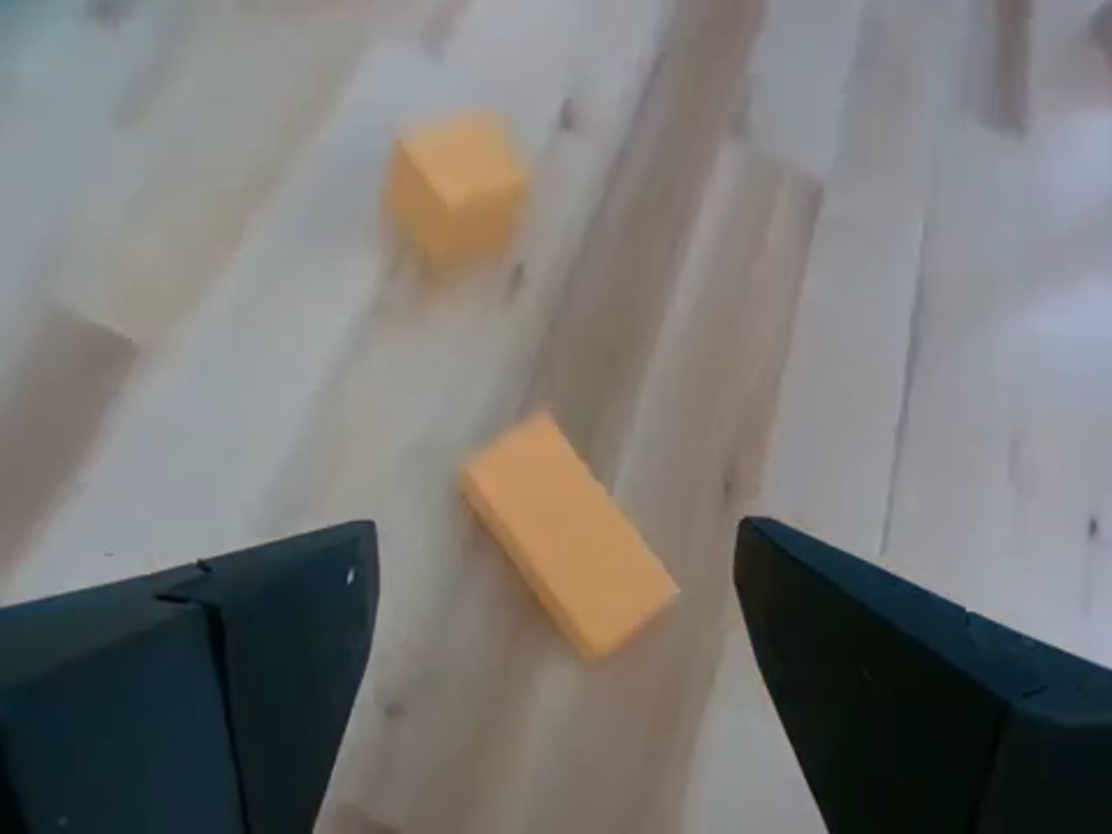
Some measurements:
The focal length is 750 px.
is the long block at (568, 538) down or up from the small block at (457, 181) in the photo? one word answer down
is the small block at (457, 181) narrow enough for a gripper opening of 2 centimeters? No.
